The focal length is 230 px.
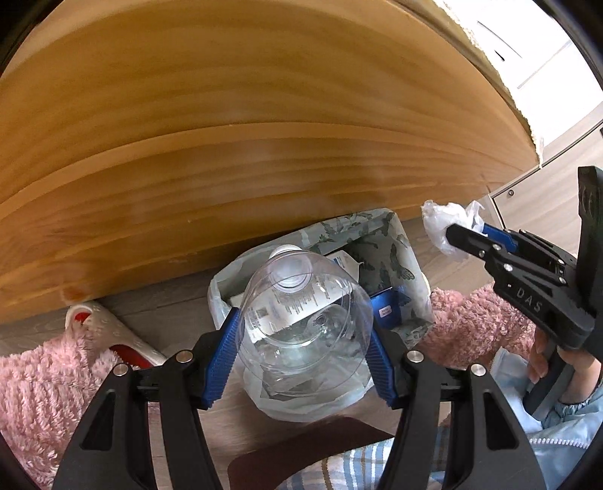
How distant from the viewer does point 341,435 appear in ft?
0.883

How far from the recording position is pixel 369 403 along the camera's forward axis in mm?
410

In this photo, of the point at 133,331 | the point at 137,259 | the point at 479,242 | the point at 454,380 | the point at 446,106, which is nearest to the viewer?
the point at 454,380

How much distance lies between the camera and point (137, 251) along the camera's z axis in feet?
0.565

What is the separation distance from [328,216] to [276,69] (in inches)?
7.98

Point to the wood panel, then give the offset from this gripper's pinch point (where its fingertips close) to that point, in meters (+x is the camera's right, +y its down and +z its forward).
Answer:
[226,151], offset (-0.037, -0.088, -0.023)

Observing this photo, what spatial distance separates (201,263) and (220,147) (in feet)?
0.660

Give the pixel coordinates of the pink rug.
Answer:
[34, 396]

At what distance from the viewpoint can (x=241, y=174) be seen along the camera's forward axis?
133 millimetres

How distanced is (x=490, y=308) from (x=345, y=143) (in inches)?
12.13

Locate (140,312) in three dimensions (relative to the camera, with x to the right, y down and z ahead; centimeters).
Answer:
(-27.9, 10.4, 33.2)

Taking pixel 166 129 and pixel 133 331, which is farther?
pixel 133 331

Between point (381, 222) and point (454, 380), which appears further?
point (381, 222)

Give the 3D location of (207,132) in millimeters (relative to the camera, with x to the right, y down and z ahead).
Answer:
(-41, -55, 90)

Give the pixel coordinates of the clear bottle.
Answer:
(305, 302)

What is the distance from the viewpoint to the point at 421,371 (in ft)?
0.208

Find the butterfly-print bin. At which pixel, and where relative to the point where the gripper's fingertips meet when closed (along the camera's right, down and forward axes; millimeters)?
(407, 264), offset (153, -20, 170)

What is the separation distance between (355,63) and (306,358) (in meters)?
0.150

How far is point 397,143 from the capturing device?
150 millimetres

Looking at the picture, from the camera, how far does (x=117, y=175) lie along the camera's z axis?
85 mm

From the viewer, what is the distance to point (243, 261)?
0.747ft
